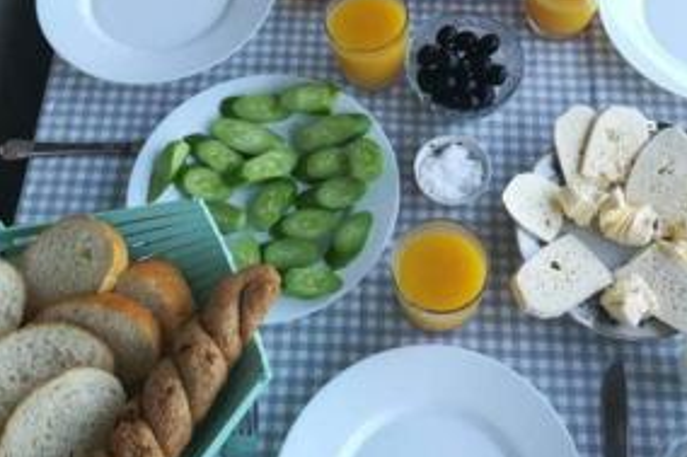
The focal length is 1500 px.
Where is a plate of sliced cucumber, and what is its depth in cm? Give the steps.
Location: (281, 180)
Opposite edges: (170, 112), (385, 245)
Size in the image = √((385 - 170)² + (245 - 112)²) = 253 px
Real size ≈ 22.0 cm
Depth = focal length × real size / size in the image = 1500 × 22.0 / 253 = 130.4 cm
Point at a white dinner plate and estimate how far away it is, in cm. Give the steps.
Location: (368, 201)
Opposite edges: (170, 112), (388, 240)
Size in the image = √((388 - 170)² + (240 - 112)²) = 253 px
Real size ≈ 22.1 cm
Depth = focal length × real size / size in the image = 1500 × 22.1 / 253 = 131.0 cm
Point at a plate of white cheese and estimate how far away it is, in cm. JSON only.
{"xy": [627, 228], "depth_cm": 125.0}
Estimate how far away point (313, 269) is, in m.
1.25
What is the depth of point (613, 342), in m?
1.23
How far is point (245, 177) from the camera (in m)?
1.30
